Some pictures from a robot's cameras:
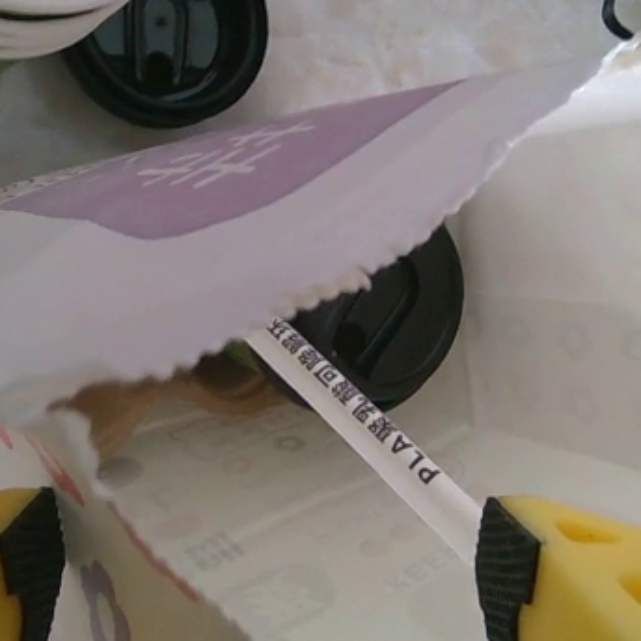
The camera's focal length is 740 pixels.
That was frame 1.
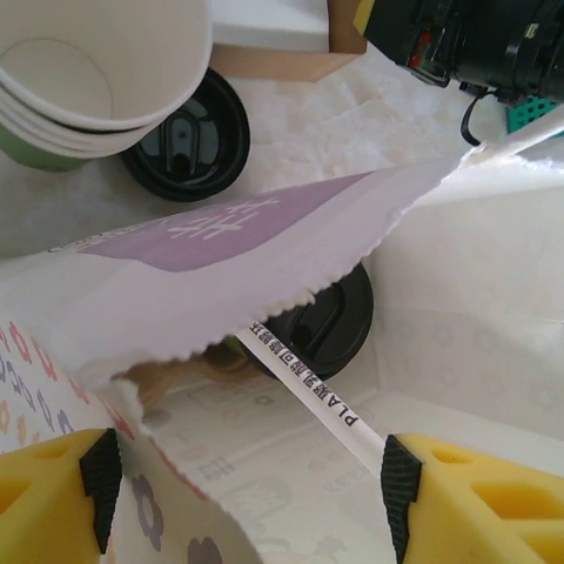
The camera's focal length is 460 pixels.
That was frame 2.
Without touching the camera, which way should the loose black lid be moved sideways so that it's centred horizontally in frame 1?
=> right
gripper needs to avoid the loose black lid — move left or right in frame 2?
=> right
